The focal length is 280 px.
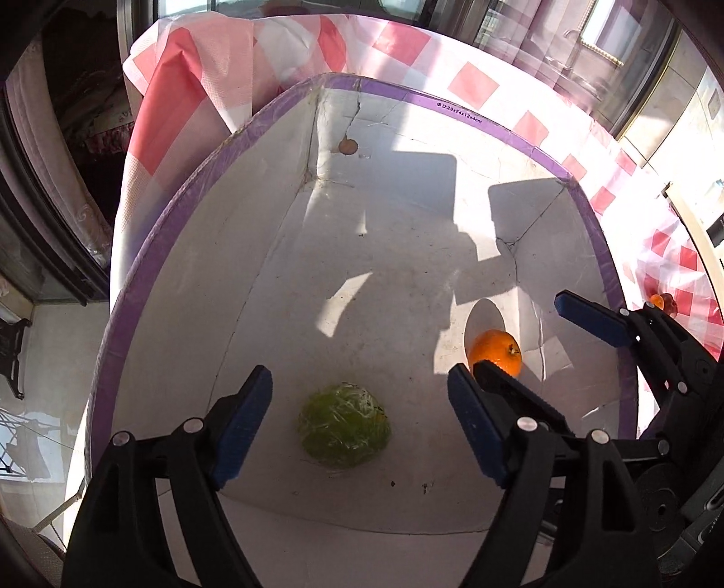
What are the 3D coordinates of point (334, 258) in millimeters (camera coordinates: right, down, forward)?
(-22, -33, 232)

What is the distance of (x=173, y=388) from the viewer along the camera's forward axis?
113 millimetres

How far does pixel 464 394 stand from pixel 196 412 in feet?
0.50

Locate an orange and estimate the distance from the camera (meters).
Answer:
(496, 351), 0.181 meters

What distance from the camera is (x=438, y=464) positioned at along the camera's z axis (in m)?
0.17

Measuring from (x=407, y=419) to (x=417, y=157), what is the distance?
22.2 cm

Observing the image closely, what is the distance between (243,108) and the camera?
11.5cm

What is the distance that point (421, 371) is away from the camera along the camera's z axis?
0.667 ft

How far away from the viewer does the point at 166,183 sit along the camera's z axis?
9.0 cm

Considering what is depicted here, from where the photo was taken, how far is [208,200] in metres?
0.11

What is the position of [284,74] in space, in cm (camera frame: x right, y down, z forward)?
(-5.2, -15.2, 14.0)

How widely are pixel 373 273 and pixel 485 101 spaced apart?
30.3cm

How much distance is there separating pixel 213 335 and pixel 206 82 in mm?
142

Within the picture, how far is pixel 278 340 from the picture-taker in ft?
0.63

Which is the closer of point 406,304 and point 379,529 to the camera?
point 379,529

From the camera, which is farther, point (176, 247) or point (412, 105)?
point (412, 105)

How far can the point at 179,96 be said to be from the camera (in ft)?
0.24

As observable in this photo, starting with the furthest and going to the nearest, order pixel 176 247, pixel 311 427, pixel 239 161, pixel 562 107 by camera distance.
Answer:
1. pixel 562 107
2. pixel 311 427
3. pixel 239 161
4. pixel 176 247
